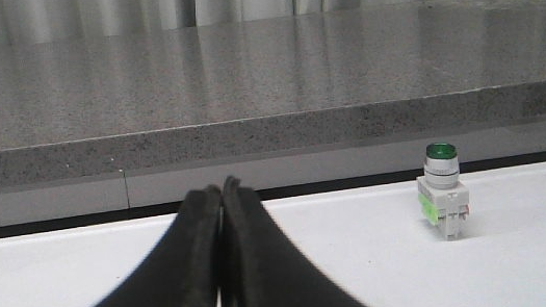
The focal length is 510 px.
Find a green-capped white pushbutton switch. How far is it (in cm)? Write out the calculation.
Location: (441, 204)
Edge pixels: (429, 145), (456, 239)
Span in the image = sqrt((456 - 429)^2 + (239 - 145)^2) = 98 px
Real span ≈ 8.6 cm
Depth = focal length * real span / span in the image = 510 * 8.6 / 98 = 44.8 cm
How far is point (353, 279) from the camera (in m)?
0.416
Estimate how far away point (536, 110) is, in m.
0.541
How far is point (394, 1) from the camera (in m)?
1.164
